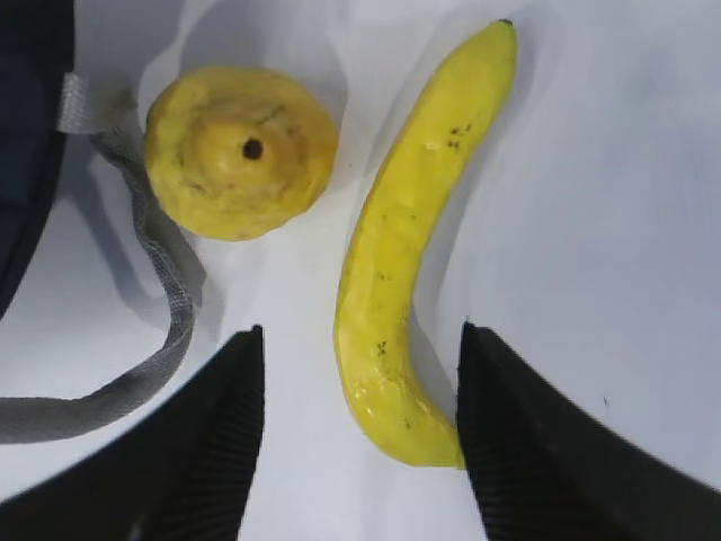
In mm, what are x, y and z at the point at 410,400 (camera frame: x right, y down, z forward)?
(21, 68, 249)

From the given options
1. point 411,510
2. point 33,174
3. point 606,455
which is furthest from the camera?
point 411,510

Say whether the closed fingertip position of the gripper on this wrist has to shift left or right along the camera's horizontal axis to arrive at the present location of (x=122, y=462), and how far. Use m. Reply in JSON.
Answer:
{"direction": "left", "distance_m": 0.030}

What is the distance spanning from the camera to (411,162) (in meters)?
0.23

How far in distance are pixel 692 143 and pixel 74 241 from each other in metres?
0.30

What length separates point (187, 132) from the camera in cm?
20.9

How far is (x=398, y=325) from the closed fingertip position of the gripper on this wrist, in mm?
124

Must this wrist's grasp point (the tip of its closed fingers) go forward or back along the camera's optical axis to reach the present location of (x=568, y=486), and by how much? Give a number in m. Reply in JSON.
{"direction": "back", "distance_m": 0.055}

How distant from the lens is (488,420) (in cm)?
9.8

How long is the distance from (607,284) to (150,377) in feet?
0.72

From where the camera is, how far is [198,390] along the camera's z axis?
0.09 metres

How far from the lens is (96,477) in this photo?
6.8cm

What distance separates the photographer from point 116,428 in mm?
296

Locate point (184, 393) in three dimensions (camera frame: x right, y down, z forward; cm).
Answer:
(-2.9, 2.3, 9.1)

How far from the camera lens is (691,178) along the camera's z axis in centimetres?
26.3

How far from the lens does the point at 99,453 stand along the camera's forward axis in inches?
2.94

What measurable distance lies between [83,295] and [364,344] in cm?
15.2

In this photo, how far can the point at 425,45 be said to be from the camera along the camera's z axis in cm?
26.3

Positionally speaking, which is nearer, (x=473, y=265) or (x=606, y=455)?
(x=606, y=455)

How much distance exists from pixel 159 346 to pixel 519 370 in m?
0.23

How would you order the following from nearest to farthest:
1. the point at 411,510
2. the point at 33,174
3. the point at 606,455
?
the point at 606,455 → the point at 33,174 → the point at 411,510

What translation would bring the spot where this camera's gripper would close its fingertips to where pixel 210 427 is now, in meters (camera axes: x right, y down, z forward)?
(-0.022, 0.001, -0.037)

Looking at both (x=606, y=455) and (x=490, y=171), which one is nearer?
(x=606, y=455)

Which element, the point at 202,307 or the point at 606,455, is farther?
the point at 202,307

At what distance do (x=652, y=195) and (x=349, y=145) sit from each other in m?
0.15

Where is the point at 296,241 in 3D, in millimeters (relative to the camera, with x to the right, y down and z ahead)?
(-33, -4, 277)

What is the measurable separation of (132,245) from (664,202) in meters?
0.26
